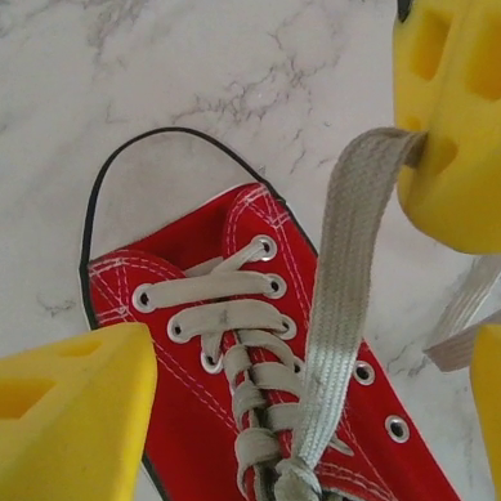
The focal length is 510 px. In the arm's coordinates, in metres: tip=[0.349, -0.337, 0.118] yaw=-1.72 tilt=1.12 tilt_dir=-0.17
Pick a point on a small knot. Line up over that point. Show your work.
Small knot: pixel (296, 486)
Spot straight below the gripper: (312, 350)
Offset right in the image: about -0.001 m
Offset up in the image: about -0.020 m
Image right, in the arm's axes = (cos(yaw), sin(yaw)) = (cos(-1.72), sin(-1.72)) = (-0.149, -0.989)
Image up, in the arm's axes = (-sin(yaw), cos(yaw)) = (0.989, -0.149)
Move = offset right * image right + offset up * image up = -0.001 * (-0.149, -0.989) + (-0.020) * (0.989, -0.149) = (-0.020, 0.004) m
Target = tip + move = (0.349, -0.337) + (-0.020, 0.004) = (0.329, -0.333) m
Length of the move = sqrt((-0.020)^2 + 0.004^2) = 0.02040 m
Lined up before the move (within 0.02 m)? 0.02040 >= 0.02, so no
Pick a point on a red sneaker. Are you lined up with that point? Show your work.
Red sneaker: pixel (219, 280)
Spot straight below the gripper: (312, 350)
Offset right in the image: about -0.028 m
Offset up in the image: about 0.041 m
Image right, in the arm's axes = (cos(yaw), sin(yaw)) = (cos(-1.72), sin(-1.72)) = (-0.149, -0.989)
Image up, in the arm's axes = (-sin(yaw), cos(yaw)) = (0.989, -0.149)
Move = offset right * image right + offset up * image up = -0.028 * (-0.149, -0.989) + 0.041 * (0.989, -0.149) = (0.045, 0.022) m
Target = tip + move = (0.349, -0.337) + (0.045, 0.022) = (0.394, -0.315) m
Length of the move = sqrt(0.045^2 + 0.022^2) = 0.050 m
Lined up (within 0.02 m)? 0.050 >= 0.02, so no
